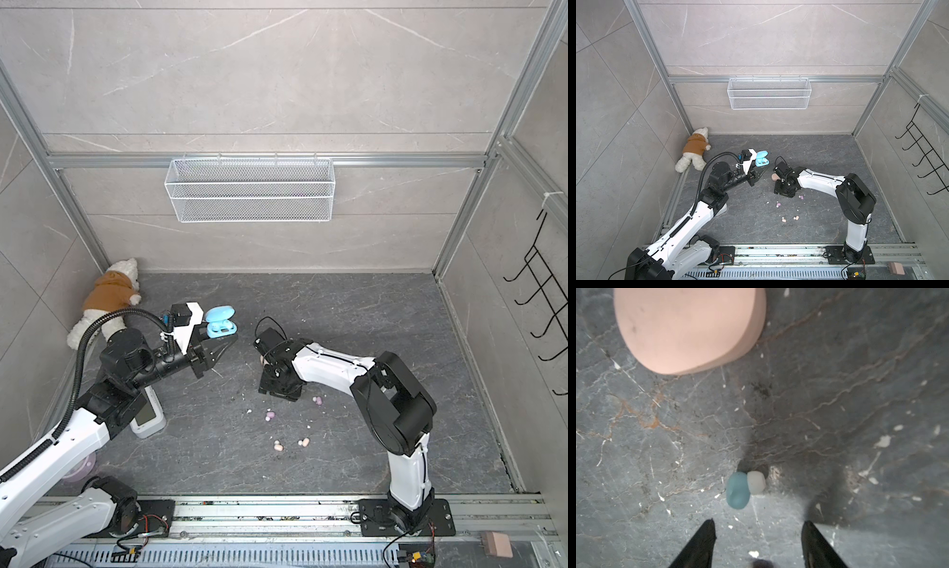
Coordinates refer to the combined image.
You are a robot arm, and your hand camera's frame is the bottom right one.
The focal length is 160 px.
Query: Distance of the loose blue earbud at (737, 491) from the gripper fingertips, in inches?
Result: Distance is 0.9 inches.
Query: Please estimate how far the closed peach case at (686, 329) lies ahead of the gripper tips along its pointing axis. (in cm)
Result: Estimated 0.8 centimeters.
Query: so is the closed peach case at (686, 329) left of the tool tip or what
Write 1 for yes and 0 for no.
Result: 1
